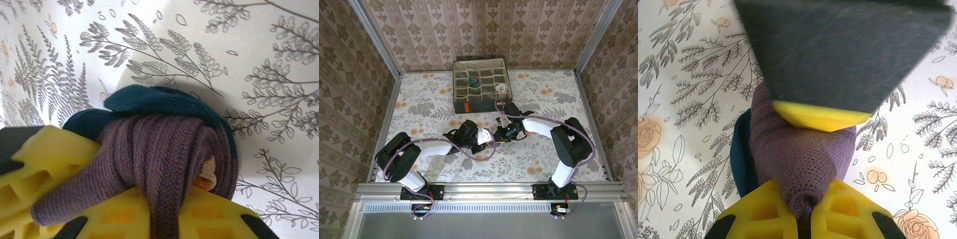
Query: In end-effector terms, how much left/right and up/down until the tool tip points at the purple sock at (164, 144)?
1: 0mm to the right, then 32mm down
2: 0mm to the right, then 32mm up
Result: 2: 0mm to the right, then 32mm up
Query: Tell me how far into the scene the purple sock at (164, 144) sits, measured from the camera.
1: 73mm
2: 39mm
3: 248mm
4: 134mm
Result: 1: 73mm
